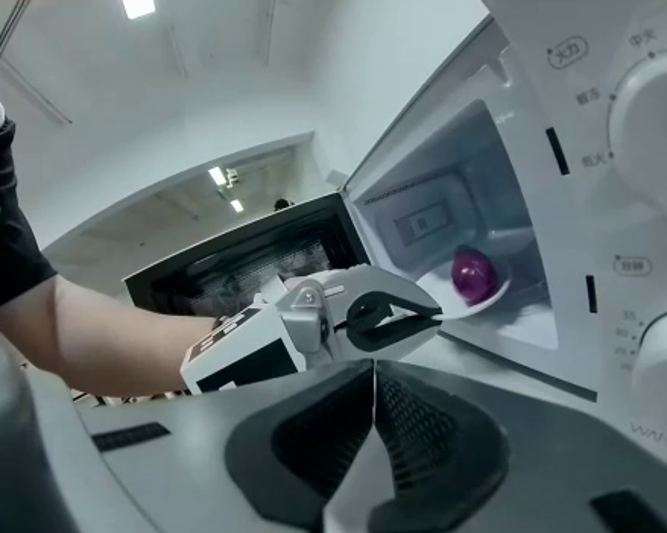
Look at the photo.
**Question:** Do you think the microwave door seen at (237, 266) or the surface at (210, 225) is closer to the camera?
**Answer:** microwave door seen at (237, 266)

**Question:** From this vantage point, how far off is the surface at (339, 129)? Give it in feet.
**Answer:** 7.5

**Question:** What's the depth of the surface at (199, 207) in this frame? Give it in feet.
**Answer:** 15.8

**Question:** Could you check which is nearer to the camera, the surface at (324, 84) or the surface at (521, 246)?
**Answer:** surface at (521, 246)

**Question:** How much farther into the scene does the surface at (354, 161) lie than the surface at (582, 275)? Give it in feet.
**Answer:** 7.4

